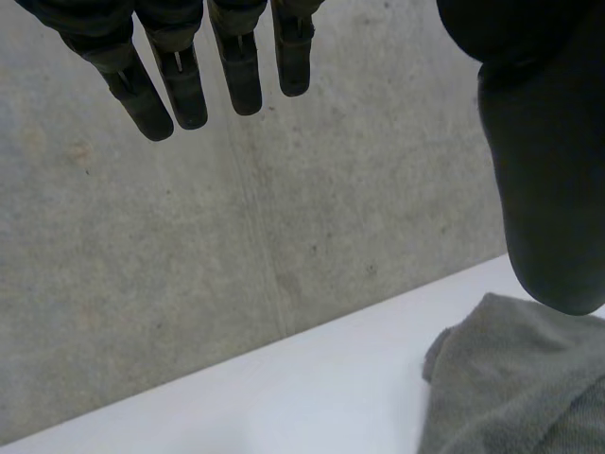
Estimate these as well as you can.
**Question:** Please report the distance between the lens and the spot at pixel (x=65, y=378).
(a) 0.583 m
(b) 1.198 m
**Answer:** a

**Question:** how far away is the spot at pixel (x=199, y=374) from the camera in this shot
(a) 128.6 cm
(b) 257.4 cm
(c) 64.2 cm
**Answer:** c

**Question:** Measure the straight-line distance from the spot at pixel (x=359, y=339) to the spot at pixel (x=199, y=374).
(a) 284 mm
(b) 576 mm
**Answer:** a

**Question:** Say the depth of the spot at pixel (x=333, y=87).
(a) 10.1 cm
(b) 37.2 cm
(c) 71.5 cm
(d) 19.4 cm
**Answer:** c

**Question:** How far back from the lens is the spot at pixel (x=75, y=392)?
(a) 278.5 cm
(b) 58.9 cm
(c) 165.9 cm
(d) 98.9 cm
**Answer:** b

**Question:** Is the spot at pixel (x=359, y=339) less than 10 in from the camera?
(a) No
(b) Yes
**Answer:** a

